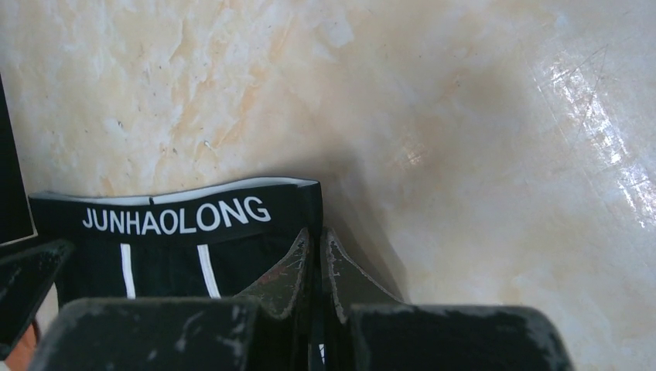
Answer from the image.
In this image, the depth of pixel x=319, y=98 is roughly 6.6 in.
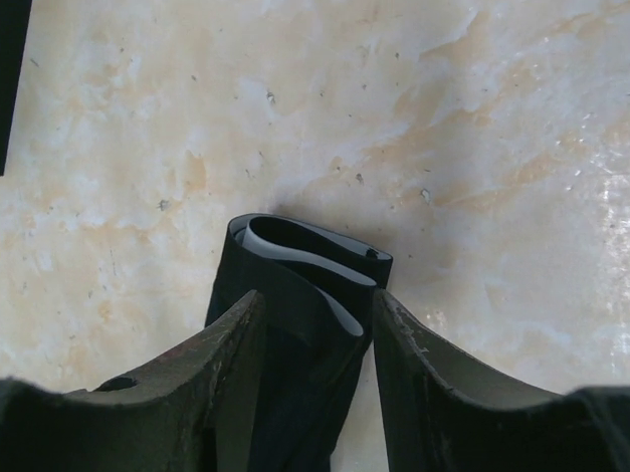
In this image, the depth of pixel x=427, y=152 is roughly 7.1 in.
